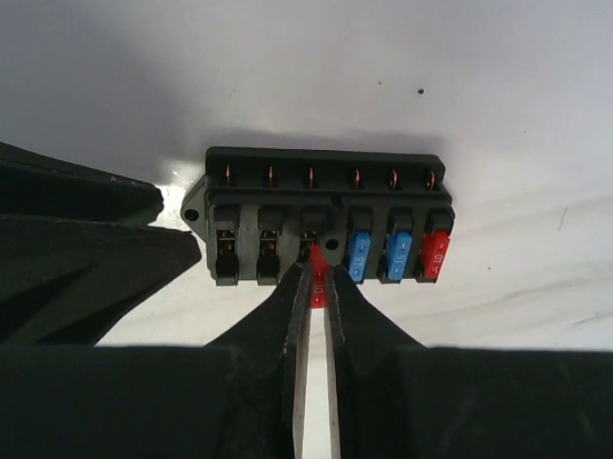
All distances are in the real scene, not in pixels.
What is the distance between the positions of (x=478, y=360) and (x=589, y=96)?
181mm

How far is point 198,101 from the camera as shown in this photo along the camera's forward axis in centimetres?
15.6

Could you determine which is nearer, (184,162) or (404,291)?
(184,162)

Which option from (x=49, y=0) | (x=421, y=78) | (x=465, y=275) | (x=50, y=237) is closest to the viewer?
(x=50, y=237)

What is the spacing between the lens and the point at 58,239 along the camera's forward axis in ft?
0.36

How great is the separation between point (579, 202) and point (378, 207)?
11.1 cm

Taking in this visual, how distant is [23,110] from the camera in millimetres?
153

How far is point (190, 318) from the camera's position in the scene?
0.705 feet

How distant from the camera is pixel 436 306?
0.23m

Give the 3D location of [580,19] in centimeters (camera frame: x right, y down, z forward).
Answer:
(9.9, -7.6, 15.1)

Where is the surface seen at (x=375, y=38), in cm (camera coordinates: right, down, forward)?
(2.4, -6.7, 14.9)

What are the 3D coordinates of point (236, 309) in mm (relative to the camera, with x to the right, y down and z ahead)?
(-34, 39, 215)

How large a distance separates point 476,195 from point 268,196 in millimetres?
95

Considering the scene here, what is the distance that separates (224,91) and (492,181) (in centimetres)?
11.8

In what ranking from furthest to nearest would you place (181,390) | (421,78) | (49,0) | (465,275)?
(465,275)
(421,78)
(49,0)
(181,390)

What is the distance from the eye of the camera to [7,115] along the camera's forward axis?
154 mm

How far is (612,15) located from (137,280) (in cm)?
18.9

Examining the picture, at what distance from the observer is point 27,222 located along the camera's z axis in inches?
4.26

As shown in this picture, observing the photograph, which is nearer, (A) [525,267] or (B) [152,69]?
(B) [152,69]

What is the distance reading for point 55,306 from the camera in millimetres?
121

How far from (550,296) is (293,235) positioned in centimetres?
16.0

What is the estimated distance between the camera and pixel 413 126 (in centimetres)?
16.9

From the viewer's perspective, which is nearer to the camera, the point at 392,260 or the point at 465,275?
the point at 392,260
